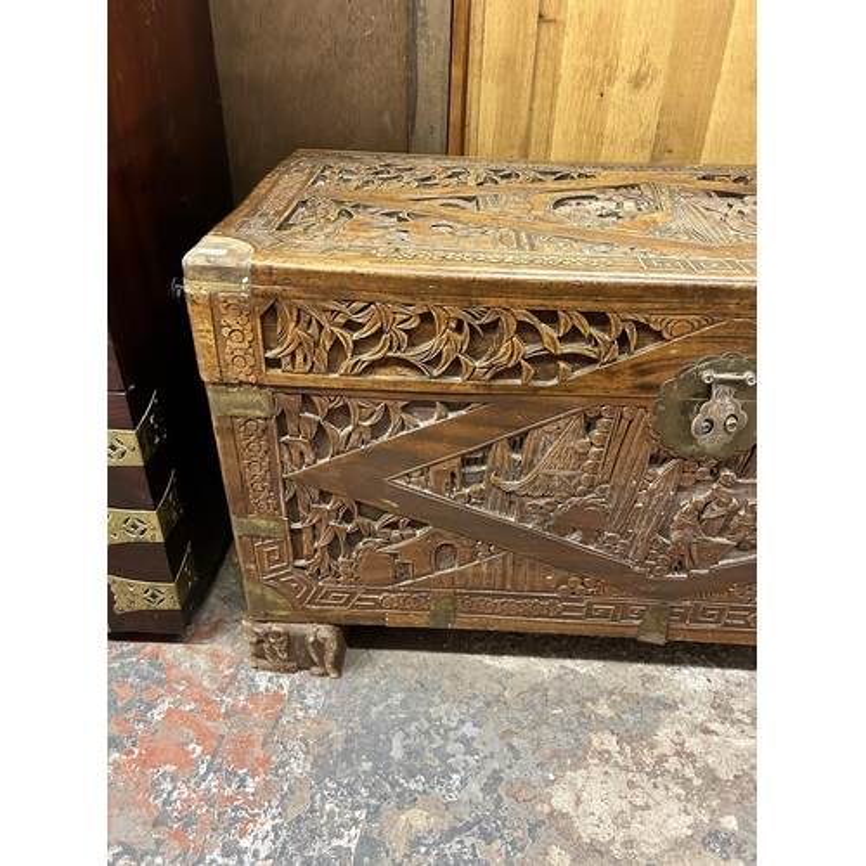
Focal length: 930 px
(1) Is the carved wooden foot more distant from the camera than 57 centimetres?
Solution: yes
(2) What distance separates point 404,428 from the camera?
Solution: around 93.6 centimetres
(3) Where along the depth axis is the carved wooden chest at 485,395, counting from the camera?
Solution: around 91.4 centimetres
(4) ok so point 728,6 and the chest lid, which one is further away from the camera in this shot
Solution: point 728,6
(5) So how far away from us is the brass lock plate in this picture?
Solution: around 89.8 centimetres
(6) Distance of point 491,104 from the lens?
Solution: around 122.1 centimetres
